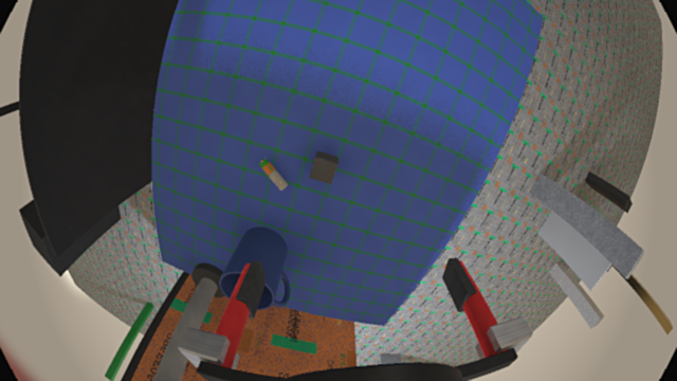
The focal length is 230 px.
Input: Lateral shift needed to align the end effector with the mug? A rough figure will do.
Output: left 0.11 m
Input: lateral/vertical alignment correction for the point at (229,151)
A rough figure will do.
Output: left 0.17 m, up 0.02 m
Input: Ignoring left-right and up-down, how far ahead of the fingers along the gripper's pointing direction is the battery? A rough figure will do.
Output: approx. 0.20 m
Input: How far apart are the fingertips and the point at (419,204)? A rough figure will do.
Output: approx. 0.26 m
